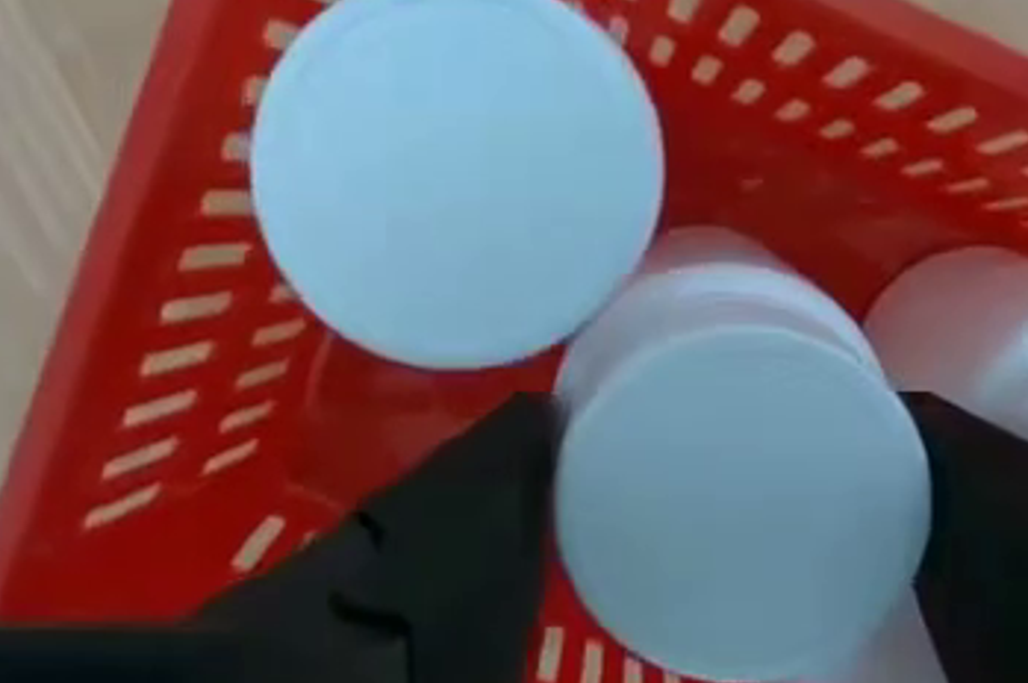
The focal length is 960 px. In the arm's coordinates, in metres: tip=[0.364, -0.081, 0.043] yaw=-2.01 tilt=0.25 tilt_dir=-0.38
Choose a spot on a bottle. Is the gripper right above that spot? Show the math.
Bottle: at (740, 504)
Going straight down, the gripper lands at: (717, 427)
Error right in the picture: about 0.000 m
Error up in the picture: about 0.000 m
Picture right, in the arm's axes = (cos(yaw), sin(yaw)) = (cos(-2.01), sin(-2.01)) = (-0.425, -0.905)
Picture up, in the arm's axes = (-sin(yaw), cos(yaw)) = (0.905, -0.425)
Move = error right * picture right + error up * picture up = 0.000 * (-0.425, -0.905) + 0.000 * (0.905, -0.425) = (0.000, 0.000) m
Goal = tip + move = (0.364, -0.081) + (0.000, 0.000) = (0.364, -0.081) m
Length of the move = sqrt(0.000^2 + 0.000^2) = 0.000 m
Lined up (within 0.02 m)? 0.000 < 0.02, so yes
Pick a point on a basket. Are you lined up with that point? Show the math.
Basket: at (243, 325)
Going straight down, the gripper lands at: (717, 427)
Error right in the picture: about -0.062 m
Error up in the picture: about 0.009 m
Picture right, in the arm's axes = (cos(yaw), sin(yaw)) = (cos(-2.01), sin(-2.01)) = (-0.425, -0.905)
Picture up, in the arm's axes = (-sin(yaw), cos(yaw)) = (0.905, -0.425)
Move = error right * picture right + error up * picture up = -0.062 * (-0.425, -0.905) + 0.009 * (0.905, -0.425) = (0.034, 0.052) m
Goal = tip + move = (0.364, -0.081) + (0.034, 0.052) = (0.398, -0.029) m
Length of the move = sqrt(0.034^2 + 0.052^2) = 0.062 m
Lined up (within 0.02 m)? 0.062 >= 0.02, so no
